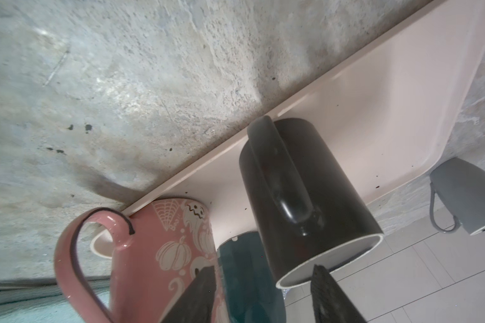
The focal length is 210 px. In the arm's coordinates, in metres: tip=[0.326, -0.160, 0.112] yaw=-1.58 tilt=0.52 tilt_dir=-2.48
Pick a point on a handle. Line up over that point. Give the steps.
Handle: pixel (287, 190)
Spot straight below the gripper: (215, 122)
Gap right in the image: about 0.022 m
Gap up in the image: about 0.017 m, ignoring height (the point only appears below the landing spot because of the viewpoint)
Image right, in the arm's axes = (cos(yaw), sin(yaw)) = (cos(-1.58), sin(-1.58)) = (-0.009, -1.000)
Image up, in the arm's axes = (-sin(yaw), cos(yaw)) = (1.000, -0.009)
Move = gap right * image right + gap up * image up = 0.022 * (-0.009, -1.000) + 0.017 * (1.000, -0.009) = (0.017, -0.022) m
Target = tip + move = (0.326, -0.160) + (0.017, -0.022) = (0.343, -0.182) m
Length of the move = sqrt(0.017^2 + (-0.022)^2) = 0.028 m
Lined up already (within 0.02 m)? 0.028 >= 0.02, so no
